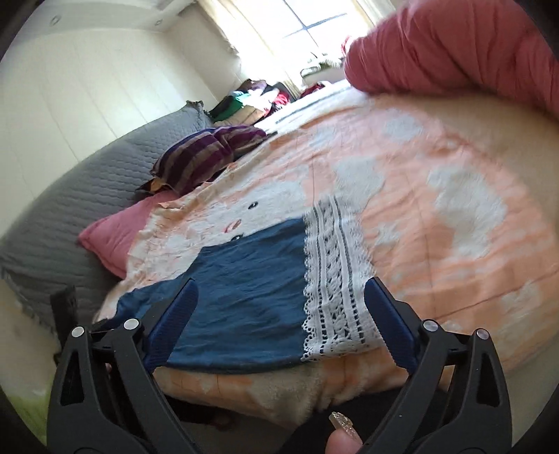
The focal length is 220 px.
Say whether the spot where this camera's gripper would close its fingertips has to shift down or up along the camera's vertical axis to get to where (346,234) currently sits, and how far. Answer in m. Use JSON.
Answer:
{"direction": "up", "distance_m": 0.024}

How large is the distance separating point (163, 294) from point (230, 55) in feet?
9.91

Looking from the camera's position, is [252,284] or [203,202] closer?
[252,284]

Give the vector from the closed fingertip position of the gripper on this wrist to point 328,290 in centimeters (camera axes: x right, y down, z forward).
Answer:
(4.3, 2.4, 5.4)

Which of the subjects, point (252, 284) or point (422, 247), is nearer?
point (422, 247)

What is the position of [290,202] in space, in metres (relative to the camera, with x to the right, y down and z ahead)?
(0.021, -0.039, 0.406)

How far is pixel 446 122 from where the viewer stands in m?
0.29

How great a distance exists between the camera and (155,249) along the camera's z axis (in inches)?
26.77

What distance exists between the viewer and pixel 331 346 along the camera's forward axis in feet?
0.46

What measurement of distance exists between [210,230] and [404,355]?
1.715ft

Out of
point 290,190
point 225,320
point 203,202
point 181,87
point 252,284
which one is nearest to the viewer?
point 225,320

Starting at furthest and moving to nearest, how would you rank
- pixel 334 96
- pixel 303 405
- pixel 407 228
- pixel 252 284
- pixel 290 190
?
pixel 334 96, pixel 290 190, pixel 252 284, pixel 407 228, pixel 303 405

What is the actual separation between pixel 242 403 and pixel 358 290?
0.17 metres

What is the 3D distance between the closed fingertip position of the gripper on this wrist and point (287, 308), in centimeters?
8.5

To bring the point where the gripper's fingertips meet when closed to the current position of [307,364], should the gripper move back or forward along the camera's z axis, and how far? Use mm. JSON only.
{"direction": "forward", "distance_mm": 25}

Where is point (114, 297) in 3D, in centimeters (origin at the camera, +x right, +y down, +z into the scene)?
(-57.4, 26.1, 55.5)

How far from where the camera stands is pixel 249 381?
17.1 cm

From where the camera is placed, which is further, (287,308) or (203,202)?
(203,202)

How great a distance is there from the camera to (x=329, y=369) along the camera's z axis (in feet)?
0.46

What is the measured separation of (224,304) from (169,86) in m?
2.50

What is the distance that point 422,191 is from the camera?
0.707 feet

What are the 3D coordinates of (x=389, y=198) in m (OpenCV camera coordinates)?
(0.142, -0.032, 0.249)

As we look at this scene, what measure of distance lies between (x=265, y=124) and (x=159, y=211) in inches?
41.00

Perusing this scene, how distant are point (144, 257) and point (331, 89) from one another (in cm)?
146.1

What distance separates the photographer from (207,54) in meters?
2.18

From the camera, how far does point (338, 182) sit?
361 millimetres

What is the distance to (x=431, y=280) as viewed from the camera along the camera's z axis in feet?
0.45
